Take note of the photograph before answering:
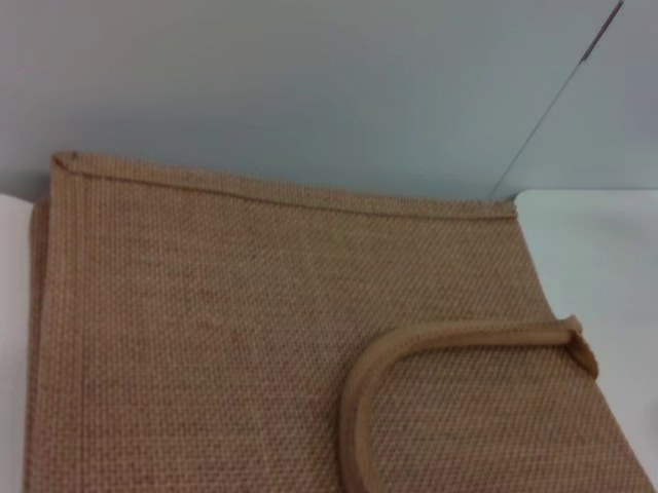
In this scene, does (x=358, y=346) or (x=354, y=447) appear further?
(x=358, y=346)

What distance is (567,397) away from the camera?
0.995 ft

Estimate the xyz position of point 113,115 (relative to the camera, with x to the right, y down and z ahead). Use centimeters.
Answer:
(-10.2, -6.6, 31.1)

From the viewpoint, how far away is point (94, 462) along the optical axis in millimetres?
210

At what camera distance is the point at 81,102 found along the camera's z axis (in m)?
0.299

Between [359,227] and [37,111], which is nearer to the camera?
[37,111]

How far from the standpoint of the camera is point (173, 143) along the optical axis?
0.338 m

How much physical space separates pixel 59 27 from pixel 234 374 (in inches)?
6.50

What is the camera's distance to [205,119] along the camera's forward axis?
33.6 centimetres

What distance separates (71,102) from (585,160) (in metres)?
0.417

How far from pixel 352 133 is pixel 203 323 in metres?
0.186

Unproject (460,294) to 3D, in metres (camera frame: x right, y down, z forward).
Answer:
(0.072, 0.024, 0.327)

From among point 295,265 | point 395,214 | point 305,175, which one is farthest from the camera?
point 305,175

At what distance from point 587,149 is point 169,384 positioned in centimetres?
42.1

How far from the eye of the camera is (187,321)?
0.861 feet

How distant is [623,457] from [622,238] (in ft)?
0.939

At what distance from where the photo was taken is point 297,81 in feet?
1.159

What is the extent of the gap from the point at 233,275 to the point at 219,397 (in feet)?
0.206

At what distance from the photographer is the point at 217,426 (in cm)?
23.4

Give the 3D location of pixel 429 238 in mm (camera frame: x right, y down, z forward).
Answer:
(60, -5, 348)

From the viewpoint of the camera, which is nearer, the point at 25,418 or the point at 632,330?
the point at 25,418

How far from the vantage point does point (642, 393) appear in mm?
371

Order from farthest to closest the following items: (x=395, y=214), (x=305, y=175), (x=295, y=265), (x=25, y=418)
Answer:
(x=305, y=175)
(x=395, y=214)
(x=295, y=265)
(x=25, y=418)
